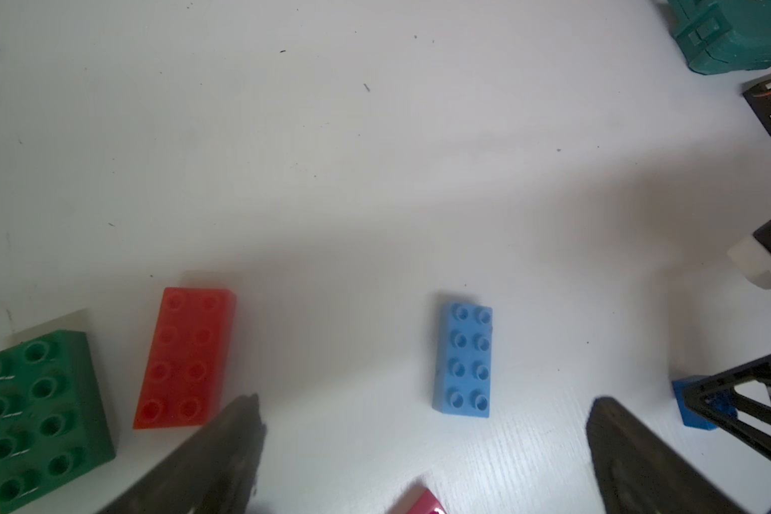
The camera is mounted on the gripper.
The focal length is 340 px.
**Question:** Edge to edge, how wide is the blue brick seen at (462, 380)?
Options: 0.8 in | 2.4 in | 4.2 in | 1.4 in
**Answer:** 1.4 in

**Question:** How far into the scene is the dark green brick seen at (37, 391), counting from the camera?
Options: 6.1 in | 16.7 in | 10.1 in | 27.7 in
**Answer:** 6.1 in

**Question:** What's the range from the camera to the blue brick seen at (462, 380)?
Options: 4.5 in | 15.1 in | 8.2 in | 2.4 in
**Answer:** 8.2 in

